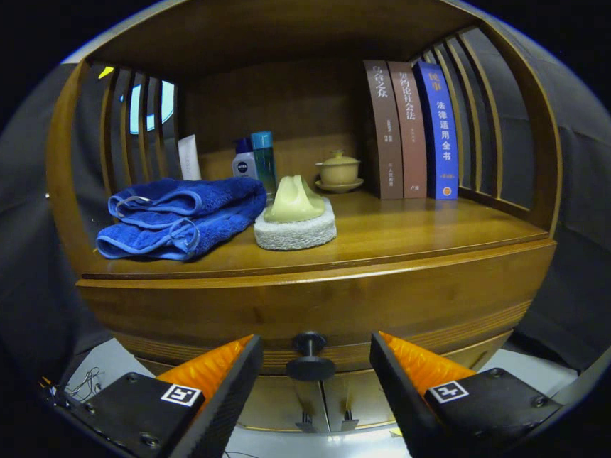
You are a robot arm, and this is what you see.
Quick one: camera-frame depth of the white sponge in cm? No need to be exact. 18 centimeters.
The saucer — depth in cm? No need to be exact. 39 centimeters.
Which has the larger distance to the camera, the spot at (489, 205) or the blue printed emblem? I can't spot any blue printed emblem.
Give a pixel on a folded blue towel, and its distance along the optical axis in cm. (178, 216), 21 centimeters
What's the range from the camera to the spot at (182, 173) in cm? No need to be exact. 40 centimeters.
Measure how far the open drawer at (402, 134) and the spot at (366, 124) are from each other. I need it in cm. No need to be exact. I can't spot any open drawer.
